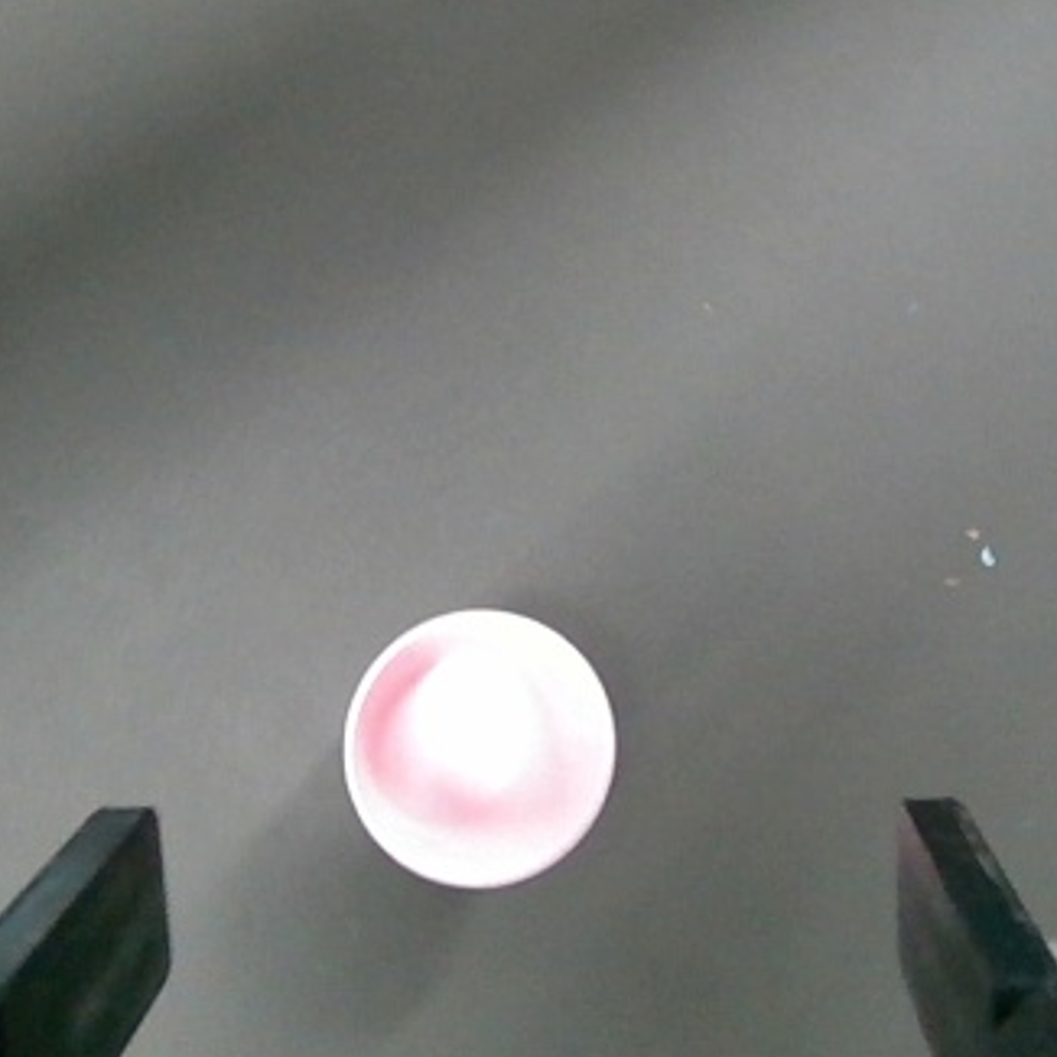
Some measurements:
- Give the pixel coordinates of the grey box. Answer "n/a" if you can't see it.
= n/a
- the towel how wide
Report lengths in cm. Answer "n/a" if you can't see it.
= n/a
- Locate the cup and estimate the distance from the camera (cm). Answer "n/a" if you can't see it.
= x=482, y=749, 36.0 centimetres
